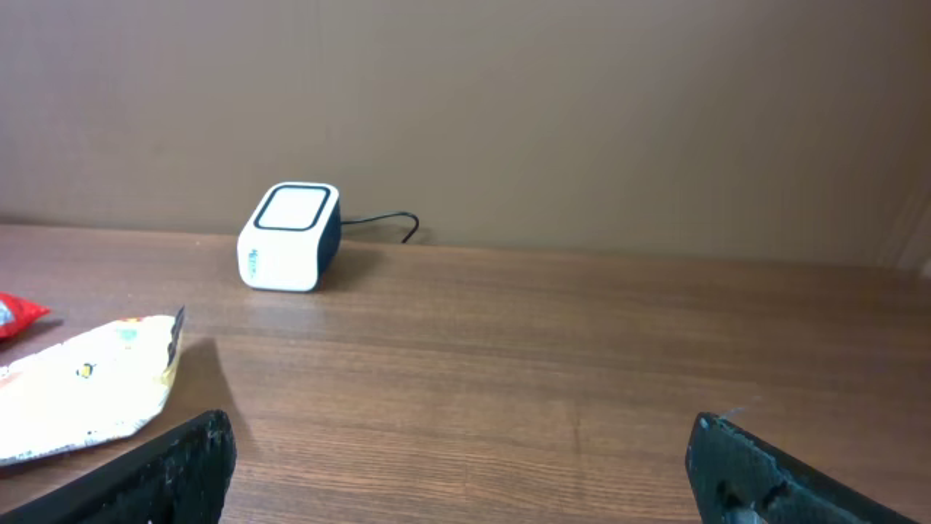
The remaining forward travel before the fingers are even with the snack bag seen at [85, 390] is 17 cm.
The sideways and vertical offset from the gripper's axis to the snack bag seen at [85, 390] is 25 cm to the left and 14 cm down.
